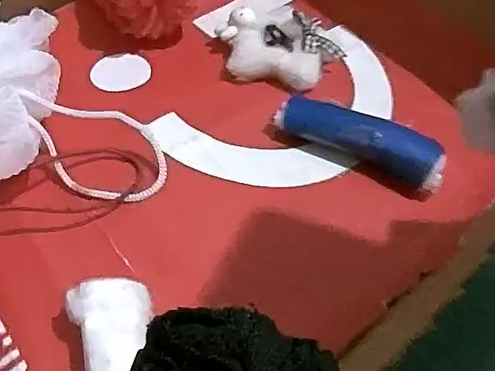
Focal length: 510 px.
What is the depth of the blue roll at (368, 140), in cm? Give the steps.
Real span ~ 7.8 cm
Edges: (282, 104), (443, 171)
Span in pixels = sqrt((443 - 282)**2 + (171 - 104)**2) = 174 px
Depth = focal length * real span / span in pixels = 510 * 7.8 / 174 = 22.9 cm
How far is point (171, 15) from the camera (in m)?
0.244
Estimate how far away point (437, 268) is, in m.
0.185
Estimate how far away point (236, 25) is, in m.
0.249
